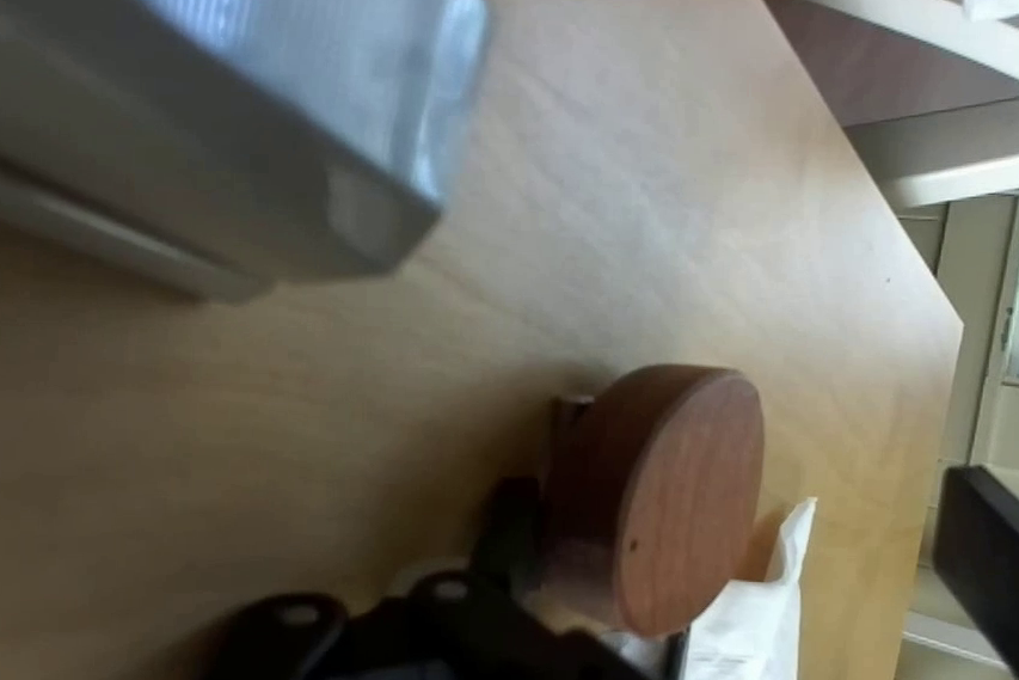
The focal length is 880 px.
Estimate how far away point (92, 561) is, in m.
0.098
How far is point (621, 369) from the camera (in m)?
0.193
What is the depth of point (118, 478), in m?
0.099
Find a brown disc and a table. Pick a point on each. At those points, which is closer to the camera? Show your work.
Brown disc: pixel (689, 507), depth ≈ 16.4 cm
Table: pixel (109, 464), depth ≈ 9.8 cm
Comparison: 9.8 < 16.4
Closer: table
